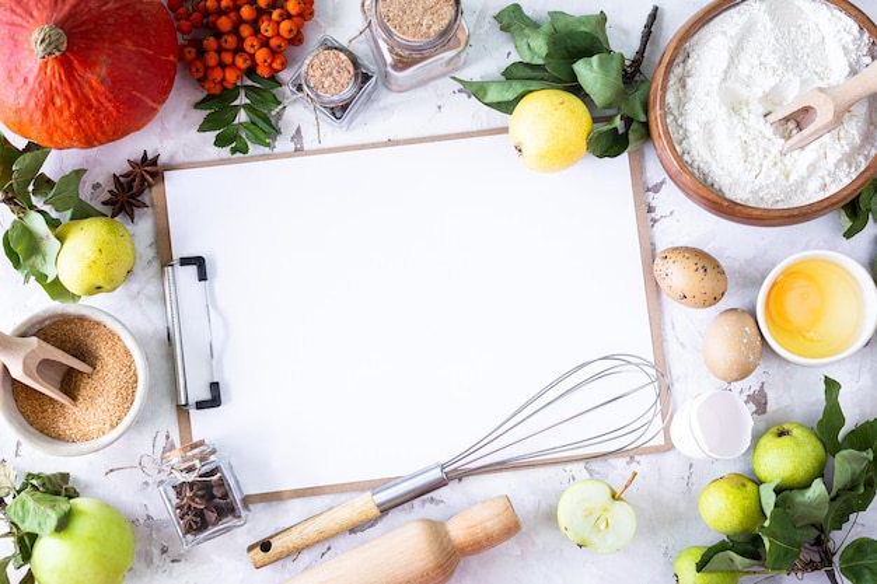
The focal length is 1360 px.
Judging by eye, the metal clip of clipboard near 191,332 is 884 millimeters from the camera.
Judging by eye, the metal whisk is 893 millimeters from the camera.
Judging by eye, the glass jar with brown sugar near 334,80 is 859 millimeters from the camera.
Judging by eye, the yellow pear near 551,129 is 845 millimeters from the camera.
Judging by eye, the small glass jar near 201,493 is 870 millimeters from the camera.
Judging by eye, the clipboard near 401,297 is 895 millimeters from the camera.
